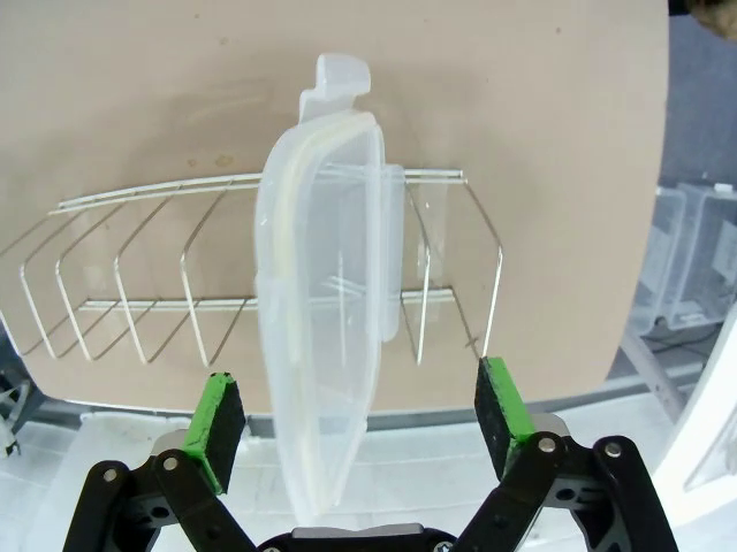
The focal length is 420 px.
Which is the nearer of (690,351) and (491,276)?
(491,276)

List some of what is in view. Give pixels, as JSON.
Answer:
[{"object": "wire rack", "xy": [151, 312]}]

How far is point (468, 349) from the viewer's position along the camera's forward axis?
0.325 meters

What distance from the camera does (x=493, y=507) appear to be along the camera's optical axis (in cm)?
7.4

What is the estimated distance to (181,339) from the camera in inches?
12.42

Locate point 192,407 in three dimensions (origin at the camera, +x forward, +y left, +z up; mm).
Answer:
(351, 161, -114)

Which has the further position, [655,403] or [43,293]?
[655,403]

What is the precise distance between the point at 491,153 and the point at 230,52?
176 mm

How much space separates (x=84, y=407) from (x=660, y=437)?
2491 millimetres

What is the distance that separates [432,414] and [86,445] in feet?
4.692

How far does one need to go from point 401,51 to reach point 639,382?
189.6 centimetres

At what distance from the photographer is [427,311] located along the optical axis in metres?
0.305

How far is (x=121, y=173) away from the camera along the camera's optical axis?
0.250 metres

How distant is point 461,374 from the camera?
1.107 feet

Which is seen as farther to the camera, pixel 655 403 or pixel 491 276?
pixel 655 403

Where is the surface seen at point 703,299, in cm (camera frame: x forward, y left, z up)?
(131.8, -136.5, -6.5)

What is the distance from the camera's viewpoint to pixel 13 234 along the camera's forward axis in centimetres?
26.5

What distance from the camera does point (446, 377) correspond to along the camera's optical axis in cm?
33.9
